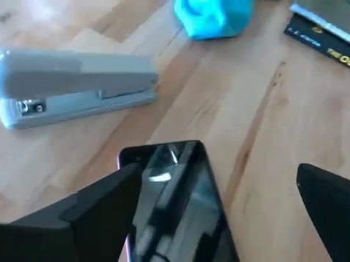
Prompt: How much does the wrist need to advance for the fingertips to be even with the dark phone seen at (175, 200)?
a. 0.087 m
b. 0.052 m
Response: b

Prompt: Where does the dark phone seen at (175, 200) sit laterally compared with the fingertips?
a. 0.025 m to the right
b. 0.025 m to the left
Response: b

